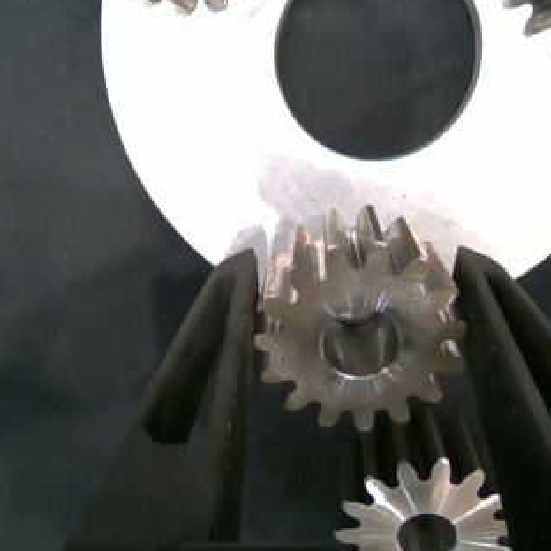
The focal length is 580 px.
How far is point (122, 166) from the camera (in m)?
0.158
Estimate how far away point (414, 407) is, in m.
0.170
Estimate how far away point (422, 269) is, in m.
0.103
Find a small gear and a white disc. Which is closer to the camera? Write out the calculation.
Small gear: at (361, 334), depth ≈ 11.1 cm
White disc: at (502, 186), depth ≈ 14.8 cm
Depths: 11.1 < 14.8
Closer: small gear
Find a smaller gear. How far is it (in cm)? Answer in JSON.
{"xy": [428, 534], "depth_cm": 15.7}
